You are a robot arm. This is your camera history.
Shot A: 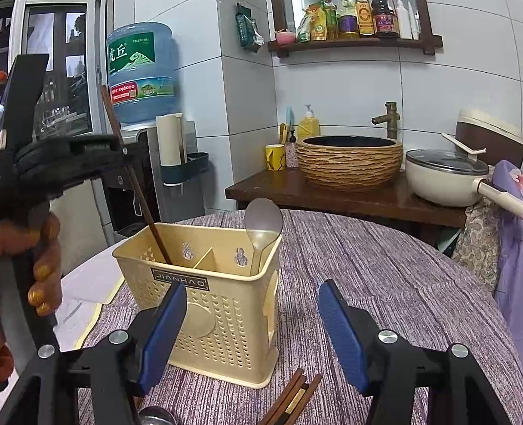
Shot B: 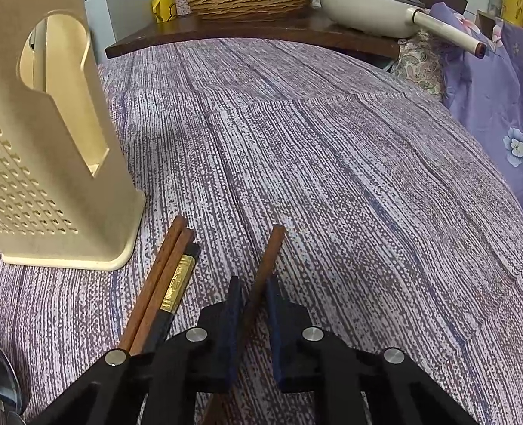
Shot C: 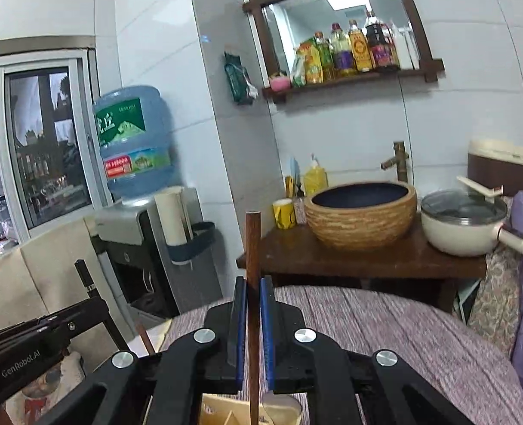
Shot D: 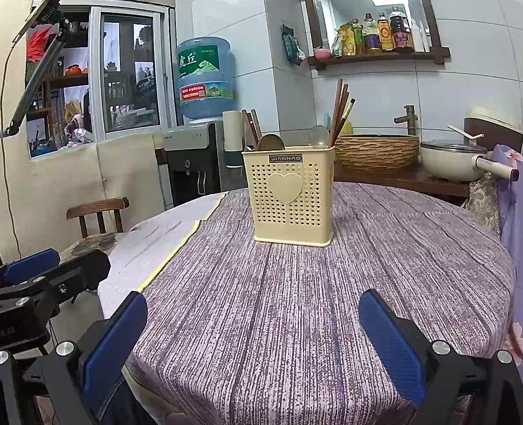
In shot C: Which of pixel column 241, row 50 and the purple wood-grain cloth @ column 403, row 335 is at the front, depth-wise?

The purple wood-grain cloth @ column 403, row 335.

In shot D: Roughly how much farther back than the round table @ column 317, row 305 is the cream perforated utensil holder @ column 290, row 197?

0.133 meters.

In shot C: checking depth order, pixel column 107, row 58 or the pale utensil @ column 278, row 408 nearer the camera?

The pale utensil @ column 278, row 408.

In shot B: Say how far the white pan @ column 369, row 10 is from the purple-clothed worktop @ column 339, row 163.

0.503 meters.

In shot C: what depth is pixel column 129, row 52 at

0.909 meters.

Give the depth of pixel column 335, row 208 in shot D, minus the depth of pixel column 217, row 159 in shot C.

-0.308 meters.

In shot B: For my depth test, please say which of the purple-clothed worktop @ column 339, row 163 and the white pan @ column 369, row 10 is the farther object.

The white pan.

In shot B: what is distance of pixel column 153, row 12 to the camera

0.667 meters.

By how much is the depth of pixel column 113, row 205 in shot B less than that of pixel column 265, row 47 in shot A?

0.909 meters.

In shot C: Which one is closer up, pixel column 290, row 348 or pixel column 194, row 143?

Pixel column 290, row 348.

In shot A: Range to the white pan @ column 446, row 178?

0.559 meters.

